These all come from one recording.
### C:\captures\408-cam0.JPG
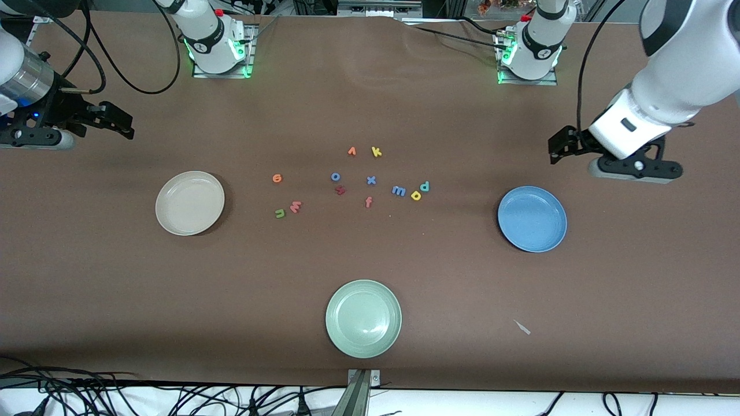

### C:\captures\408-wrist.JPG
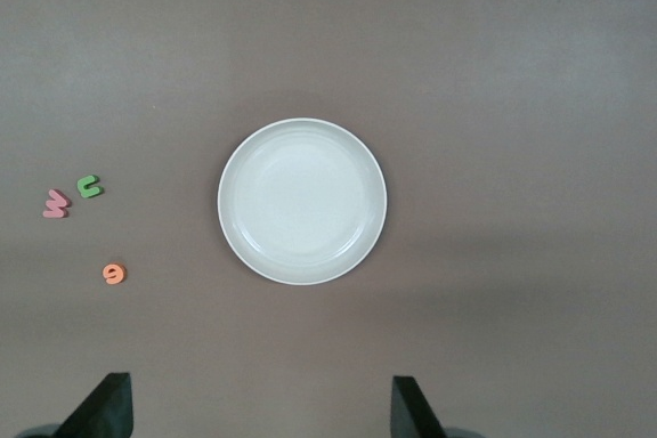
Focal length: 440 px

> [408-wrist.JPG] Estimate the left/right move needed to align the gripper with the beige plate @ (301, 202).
0.023 metres right
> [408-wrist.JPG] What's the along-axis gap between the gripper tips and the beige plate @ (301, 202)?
0.381 metres
